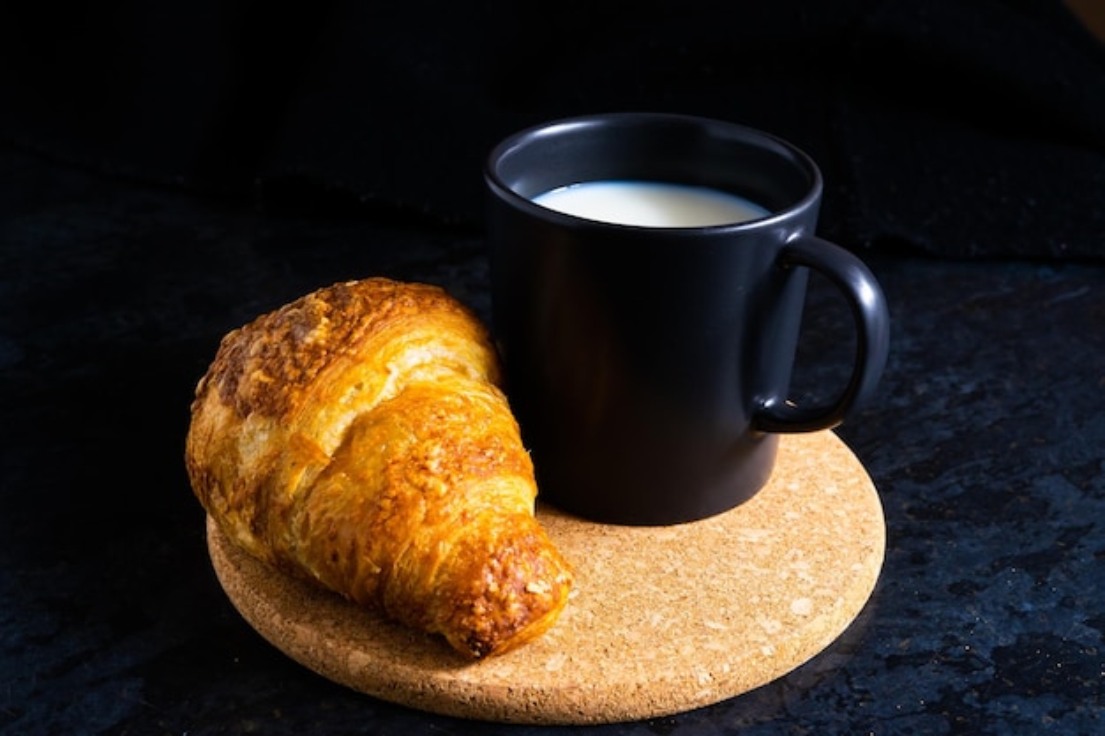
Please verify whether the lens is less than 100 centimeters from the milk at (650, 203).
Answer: yes
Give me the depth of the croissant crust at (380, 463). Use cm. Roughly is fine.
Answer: 58
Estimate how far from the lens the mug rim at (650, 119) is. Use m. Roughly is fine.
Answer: 0.65
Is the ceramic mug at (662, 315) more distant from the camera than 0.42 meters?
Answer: yes
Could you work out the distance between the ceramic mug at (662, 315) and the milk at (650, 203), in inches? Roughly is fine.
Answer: 2
